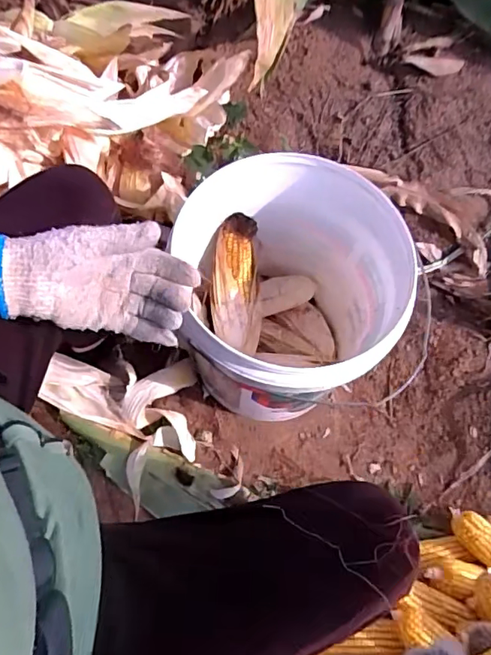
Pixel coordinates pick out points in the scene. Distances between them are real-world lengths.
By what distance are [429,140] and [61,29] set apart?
73.8 centimetres

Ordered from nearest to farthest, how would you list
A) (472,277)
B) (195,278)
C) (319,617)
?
(319,617) → (195,278) → (472,277)

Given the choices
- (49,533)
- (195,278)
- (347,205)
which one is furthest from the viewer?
(347,205)

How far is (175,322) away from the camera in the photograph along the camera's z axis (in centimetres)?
47.4

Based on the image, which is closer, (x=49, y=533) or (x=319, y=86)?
(x=49, y=533)

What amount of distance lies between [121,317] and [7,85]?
471 millimetres

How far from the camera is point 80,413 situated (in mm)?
854

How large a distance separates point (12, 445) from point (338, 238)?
1.899 ft

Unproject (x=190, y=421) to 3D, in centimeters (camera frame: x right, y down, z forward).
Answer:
(-9.6, 16.3, 91.4)

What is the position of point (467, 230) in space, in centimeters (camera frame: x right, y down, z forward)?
(43.5, -18.9, 102.5)

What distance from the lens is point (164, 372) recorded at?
0.891 m

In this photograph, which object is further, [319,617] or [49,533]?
[319,617]

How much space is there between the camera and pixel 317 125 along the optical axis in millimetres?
1059

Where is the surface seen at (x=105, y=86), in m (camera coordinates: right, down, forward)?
(-0.229, -0.395, 0.856)

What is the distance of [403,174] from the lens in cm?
107.2

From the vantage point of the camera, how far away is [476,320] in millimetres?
959

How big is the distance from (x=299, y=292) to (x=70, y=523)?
0.610 meters

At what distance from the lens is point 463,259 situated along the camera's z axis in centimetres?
103.0

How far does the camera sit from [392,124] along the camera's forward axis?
1060 mm

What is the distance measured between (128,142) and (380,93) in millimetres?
530

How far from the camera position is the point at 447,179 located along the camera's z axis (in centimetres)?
106.1

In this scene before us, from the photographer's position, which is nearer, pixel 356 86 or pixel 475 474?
pixel 475 474

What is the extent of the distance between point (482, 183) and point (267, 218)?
0.510 meters
